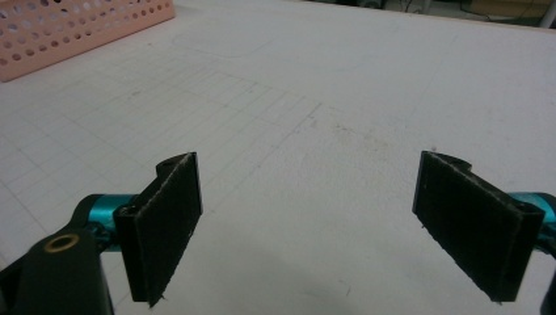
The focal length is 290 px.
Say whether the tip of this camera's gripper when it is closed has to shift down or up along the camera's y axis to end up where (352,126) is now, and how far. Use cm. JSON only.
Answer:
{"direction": "up", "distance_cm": 3.2}

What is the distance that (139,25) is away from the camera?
0.45m

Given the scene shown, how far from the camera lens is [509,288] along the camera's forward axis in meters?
0.07

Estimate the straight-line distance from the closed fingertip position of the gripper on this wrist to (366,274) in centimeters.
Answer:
7.5

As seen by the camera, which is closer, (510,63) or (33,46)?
(510,63)

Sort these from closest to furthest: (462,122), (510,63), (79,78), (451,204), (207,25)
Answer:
1. (451,204)
2. (462,122)
3. (510,63)
4. (79,78)
5. (207,25)

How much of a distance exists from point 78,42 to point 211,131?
0.30 metres

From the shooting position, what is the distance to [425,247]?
15.5 centimetres

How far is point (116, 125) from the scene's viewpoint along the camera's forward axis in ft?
0.87

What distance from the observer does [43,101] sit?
309 mm

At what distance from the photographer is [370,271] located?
149mm

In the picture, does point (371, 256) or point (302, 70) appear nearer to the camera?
point (371, 256)

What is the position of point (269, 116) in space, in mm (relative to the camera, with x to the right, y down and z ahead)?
(-7, -37, 256)

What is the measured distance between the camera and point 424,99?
0.843 feet

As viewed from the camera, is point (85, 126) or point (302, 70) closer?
point (85, 126)

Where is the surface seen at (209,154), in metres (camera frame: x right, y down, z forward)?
(-0.054, -0.002, 0.225)

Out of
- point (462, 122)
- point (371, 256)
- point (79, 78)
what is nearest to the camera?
point (371, 256)

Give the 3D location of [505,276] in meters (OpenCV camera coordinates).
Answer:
(0.053, 0.028, 0.066)

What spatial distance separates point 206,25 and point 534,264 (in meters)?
0.47

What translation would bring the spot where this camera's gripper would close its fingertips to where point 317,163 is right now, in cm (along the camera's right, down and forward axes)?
(2.1, -0.2, 9.6)

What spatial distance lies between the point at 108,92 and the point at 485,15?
8.417ft

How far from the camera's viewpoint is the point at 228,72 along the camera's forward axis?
323 mm

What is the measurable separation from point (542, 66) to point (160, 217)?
37.5cm

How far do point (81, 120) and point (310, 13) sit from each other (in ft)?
1.16

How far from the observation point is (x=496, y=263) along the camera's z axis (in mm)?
67

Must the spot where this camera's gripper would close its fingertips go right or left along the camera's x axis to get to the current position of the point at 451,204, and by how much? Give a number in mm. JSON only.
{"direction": "right", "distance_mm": 42}

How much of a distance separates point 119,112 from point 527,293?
0.33m
